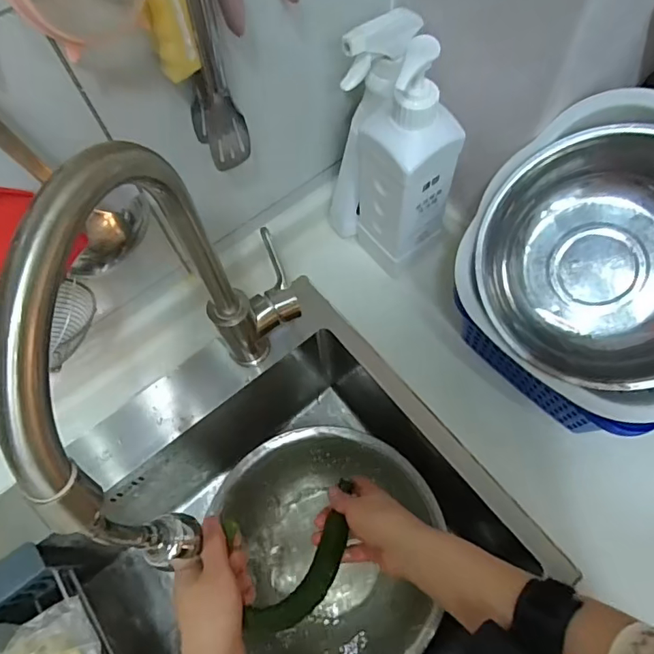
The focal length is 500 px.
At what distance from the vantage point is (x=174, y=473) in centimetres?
63.7

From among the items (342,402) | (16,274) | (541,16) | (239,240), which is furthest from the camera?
(342,402)

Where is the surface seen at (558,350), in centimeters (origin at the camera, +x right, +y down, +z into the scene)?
(21.5, 2.2, 46.7)

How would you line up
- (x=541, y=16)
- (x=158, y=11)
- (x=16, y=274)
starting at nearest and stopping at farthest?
(x=16, y=274)
(x=158, y=11)
(x=541, y=16)

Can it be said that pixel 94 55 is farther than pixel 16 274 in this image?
Yes

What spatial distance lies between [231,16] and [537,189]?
300 millimetres

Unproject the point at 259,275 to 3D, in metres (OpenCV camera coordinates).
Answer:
(-0.086, -0.066, 0.649)

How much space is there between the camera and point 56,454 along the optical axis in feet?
0.789

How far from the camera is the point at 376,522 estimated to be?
0.458 m

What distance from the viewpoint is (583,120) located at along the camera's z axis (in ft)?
1.417

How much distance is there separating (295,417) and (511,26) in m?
0.550

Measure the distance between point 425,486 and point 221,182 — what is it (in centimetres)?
42.6

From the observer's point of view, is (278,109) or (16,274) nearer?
(16,274)

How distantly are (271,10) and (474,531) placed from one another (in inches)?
22.91

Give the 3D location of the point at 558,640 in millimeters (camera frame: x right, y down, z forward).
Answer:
(159, 214, 344)

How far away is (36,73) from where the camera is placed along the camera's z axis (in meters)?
0.340

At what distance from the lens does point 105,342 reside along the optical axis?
586 millimetres

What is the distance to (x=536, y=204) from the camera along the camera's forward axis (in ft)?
1.569

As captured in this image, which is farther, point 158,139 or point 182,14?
point 158,139

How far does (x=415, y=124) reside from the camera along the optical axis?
1.505 feet

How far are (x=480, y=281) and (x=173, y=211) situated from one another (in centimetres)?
27.5

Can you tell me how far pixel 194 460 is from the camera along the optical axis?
651 mm

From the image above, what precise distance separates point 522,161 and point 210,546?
430 mm
